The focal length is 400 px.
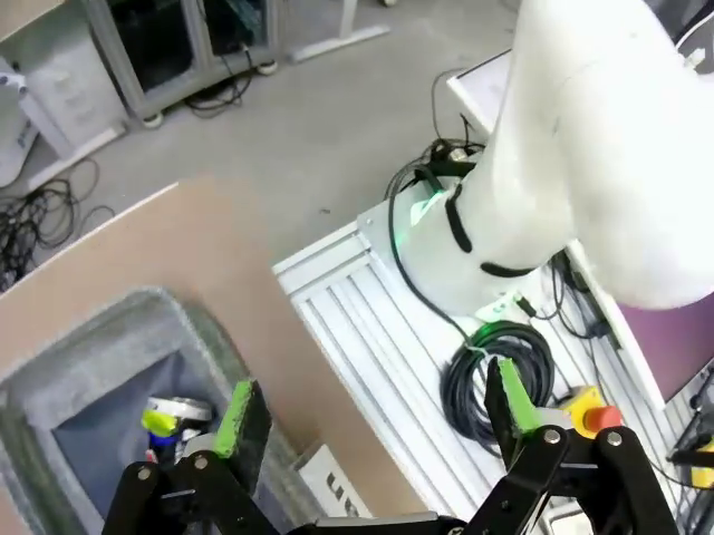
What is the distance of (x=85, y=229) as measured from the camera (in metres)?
1.186

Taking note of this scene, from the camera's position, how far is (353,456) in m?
0.325

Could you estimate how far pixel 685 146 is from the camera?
14.0cm

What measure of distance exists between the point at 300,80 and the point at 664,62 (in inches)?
59.24

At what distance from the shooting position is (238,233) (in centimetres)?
36.8

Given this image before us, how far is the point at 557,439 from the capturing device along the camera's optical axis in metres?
0.090

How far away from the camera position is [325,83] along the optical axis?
146.2 cm

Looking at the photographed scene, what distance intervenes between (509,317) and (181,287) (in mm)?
387

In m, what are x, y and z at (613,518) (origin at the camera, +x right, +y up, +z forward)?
(0.062, -0.060, 0.072)

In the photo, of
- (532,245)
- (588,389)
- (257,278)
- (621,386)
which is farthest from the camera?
(621,386)

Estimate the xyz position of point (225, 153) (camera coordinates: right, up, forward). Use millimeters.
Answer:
(-460, 421, 1322)

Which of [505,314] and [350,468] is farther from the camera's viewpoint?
[505,314]

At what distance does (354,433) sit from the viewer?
1.087 ft

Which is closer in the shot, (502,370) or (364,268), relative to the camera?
(502,370)

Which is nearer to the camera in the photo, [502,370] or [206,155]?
[502,370]

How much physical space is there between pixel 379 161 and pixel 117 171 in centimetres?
95.5

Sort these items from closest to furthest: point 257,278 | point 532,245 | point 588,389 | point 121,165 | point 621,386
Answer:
point 532,245
point 257,278
point 588,389
point 621,386
point 121,165

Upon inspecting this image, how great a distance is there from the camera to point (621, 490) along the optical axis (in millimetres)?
71

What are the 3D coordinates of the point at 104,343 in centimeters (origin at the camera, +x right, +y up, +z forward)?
(-21.5, -6.0, 29.4)

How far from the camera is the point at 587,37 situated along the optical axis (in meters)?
0.171

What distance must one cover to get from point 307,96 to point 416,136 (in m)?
0.442

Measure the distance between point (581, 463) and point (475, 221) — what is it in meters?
0.267

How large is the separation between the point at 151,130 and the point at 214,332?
4.324ft
